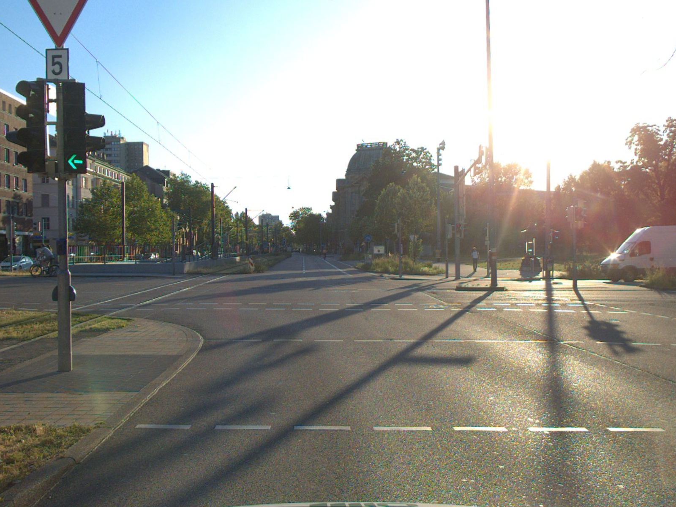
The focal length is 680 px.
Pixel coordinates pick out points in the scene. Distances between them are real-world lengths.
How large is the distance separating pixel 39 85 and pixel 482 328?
906 cm

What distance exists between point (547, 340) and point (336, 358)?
424 centimetres

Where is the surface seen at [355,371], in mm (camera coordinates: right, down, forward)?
(224, 1445, 8797)

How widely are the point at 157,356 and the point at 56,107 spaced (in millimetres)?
3531

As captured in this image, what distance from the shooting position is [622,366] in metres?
9.32

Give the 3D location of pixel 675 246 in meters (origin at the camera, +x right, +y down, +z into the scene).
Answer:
(17.24, -0.31, 35.07)

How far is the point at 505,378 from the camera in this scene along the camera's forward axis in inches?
331

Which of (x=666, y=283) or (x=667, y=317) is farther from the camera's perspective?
(x=666, y=283)

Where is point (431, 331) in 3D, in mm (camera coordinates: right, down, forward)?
(1798, 1430, 13229)

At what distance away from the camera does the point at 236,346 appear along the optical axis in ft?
36.6

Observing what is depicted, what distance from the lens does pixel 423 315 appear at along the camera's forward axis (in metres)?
16.2

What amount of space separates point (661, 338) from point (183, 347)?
8602 millimetres

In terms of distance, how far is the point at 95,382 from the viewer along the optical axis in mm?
7857

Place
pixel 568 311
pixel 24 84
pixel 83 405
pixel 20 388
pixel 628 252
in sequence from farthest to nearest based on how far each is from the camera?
1. pixel 628 252
2. pixel 568 311
3. pixel 24 84
4. pixel 20 388
5. pixel 83 405

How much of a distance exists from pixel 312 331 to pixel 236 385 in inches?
207

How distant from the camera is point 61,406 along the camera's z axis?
6.66 metres

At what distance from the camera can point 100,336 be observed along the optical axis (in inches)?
472

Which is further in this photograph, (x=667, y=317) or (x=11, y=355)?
(x=667, y=317)

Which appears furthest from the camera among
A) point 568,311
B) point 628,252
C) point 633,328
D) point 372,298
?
point 628,252

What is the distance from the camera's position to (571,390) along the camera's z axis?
7668mm

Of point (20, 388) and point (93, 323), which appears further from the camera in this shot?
point (93, 323)

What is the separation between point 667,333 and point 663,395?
678cm

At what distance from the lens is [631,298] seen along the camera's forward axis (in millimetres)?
21908
